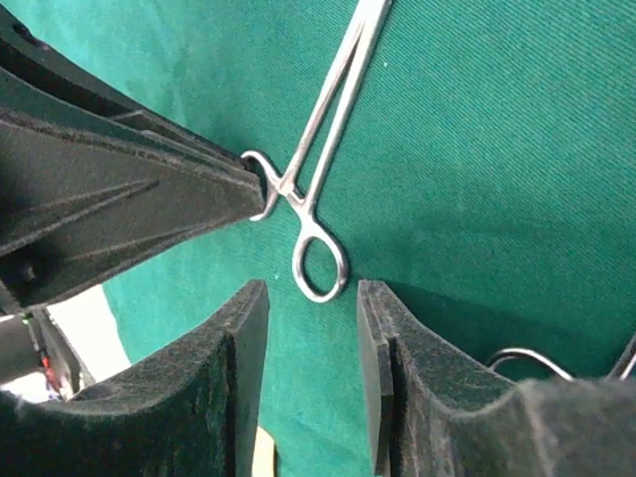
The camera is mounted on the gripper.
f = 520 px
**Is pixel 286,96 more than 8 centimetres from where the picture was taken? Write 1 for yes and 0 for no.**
1

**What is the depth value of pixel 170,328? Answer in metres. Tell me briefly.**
The estimated depth of pixel 170,328 from the camera is 0.276 metres.

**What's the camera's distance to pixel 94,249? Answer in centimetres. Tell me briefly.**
The range from the camera to pixel 94,249 is 16.3 centimetres.

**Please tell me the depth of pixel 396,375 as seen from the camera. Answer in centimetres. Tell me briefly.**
From where the picture was taken, pixel 396,375 is about 8.0 centimetres away.

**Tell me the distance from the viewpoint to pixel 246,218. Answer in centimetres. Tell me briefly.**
Measured from the camera, pixel 246,218 is 17.5 centimetres away.

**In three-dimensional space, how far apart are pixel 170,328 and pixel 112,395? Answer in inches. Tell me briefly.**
The straight-line distance between pixel 170,328 and pixel 112,395 is 8.3 inches.

